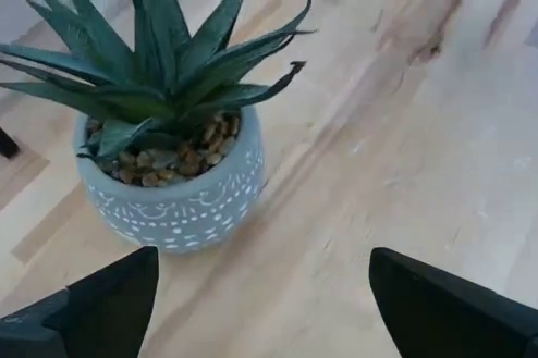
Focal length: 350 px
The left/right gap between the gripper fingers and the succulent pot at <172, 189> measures 3 cm left.
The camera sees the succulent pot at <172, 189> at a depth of 15 cm.
